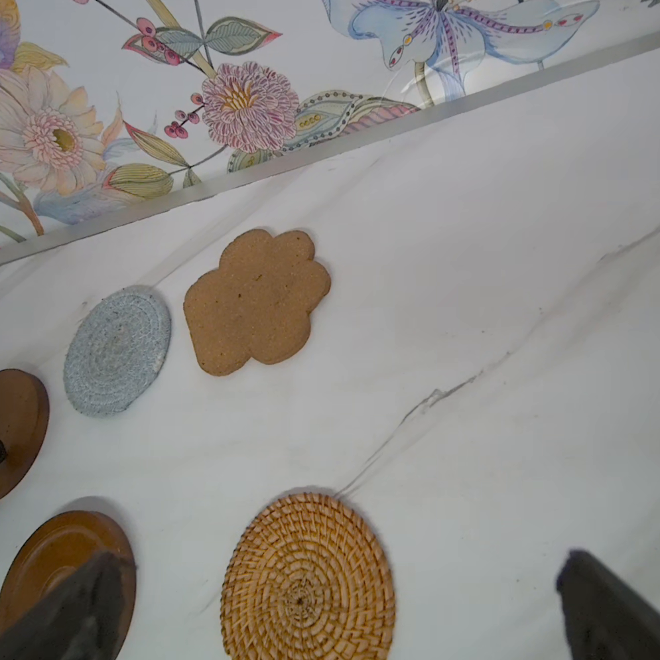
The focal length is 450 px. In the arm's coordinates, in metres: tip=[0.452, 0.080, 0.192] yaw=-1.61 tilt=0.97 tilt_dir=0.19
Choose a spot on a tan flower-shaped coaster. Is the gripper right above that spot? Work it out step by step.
Tan flower-shaped coaster: pixel (253, 301)
Going straight down, the gripper lands at: (440, 576)
Error right in the image ~ -0.127 m
Error up in the image ~ 0.176 m
Image right, in the arm's axes = (cos(yaw), sin(yaw)) = (cos(-1.61), sin(-1.61)) = (-0.039, -0.999)
Image up, in the arm's axes = (-sin(yaw), cos(yaw)) = (0.999, -0.039)
Move = error right * image right + error up * image up = -0.127 * (-0.039, -0.999) + 0.176 * (0.999, -0.039) = (0.181, 0.120) m
Goal = tip + move = (0.452, 0.080) + (0.181, 0.120) = (0.633, 0.200) m
Length of the move = sqrt(0.181**2 + 0.120**2) = 0.217 m
Lined up (within 0.02 m)? 0.217 >= 0.02, so no
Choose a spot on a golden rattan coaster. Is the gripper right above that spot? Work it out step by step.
Golden rattan coaster: pixel (306, 599)
Going straight down, the gripper lands at: (440, 576)
Error right in the image ~ -0.078 m
Error up in the image ~ -0.013 m
Image right, in the arm's axes = (cos(yaw), sin(yaw)) = (cos(-1.61), sin(-1.61)) = (-0.039, -0.999)
Image up, in the arm's axes = (-sin(yaw), cos(yaw)) = (0.999, -0.039)
Move = error right * image right + error up * image up = -0.078 * (-0.039, -0.999) + (-0.013) * (0.999, -0.039) = (-0.010, 0.078) m
Goal = tip + move = (0.452, 0.080) + (-0.010, 0.078) = (0.442, 0.158) m
Length of the move = sqrt((-0.010)**2 + 0.078**2) = 0.079 m
Lined up (within 0.02 m)? 0.079 >= 0.02, so no
